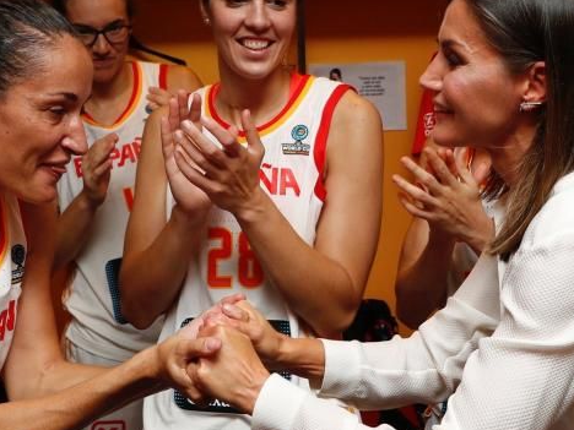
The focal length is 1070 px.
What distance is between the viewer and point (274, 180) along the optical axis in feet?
6.74

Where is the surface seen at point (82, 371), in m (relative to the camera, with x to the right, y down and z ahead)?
(-0.35, 0.27, 1.89)

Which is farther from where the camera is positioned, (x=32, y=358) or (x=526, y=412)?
(x=32, y=358)

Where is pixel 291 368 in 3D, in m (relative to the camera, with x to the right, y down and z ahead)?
(0.01, 0.25, 1.72)

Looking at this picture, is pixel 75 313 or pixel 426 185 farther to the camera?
pixel 75 313

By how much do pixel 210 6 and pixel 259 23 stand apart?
15cm

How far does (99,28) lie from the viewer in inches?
109

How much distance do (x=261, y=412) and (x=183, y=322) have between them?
2.11ft

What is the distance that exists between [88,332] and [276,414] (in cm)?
147

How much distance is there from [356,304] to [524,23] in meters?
0.70

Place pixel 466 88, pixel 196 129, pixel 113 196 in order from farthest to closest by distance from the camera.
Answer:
pixel 113 196
pixel 196 129
pixel 466 88

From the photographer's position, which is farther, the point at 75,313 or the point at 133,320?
the point at 75,313

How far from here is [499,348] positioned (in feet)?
4.26

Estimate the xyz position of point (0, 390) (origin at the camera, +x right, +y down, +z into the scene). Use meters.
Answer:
(-0.83, 0.51, 3.18)

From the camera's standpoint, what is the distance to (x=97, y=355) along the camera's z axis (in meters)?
2.77

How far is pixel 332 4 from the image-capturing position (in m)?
3.75

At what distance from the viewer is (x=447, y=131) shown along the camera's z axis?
160 centimetres

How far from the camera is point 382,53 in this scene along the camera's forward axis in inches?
148

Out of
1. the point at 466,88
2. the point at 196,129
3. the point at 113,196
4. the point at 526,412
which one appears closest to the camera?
the point at 526,412

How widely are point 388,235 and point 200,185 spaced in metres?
2.02

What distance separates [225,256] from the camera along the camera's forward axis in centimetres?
201

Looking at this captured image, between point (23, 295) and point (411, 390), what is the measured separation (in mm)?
693

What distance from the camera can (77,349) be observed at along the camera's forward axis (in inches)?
110
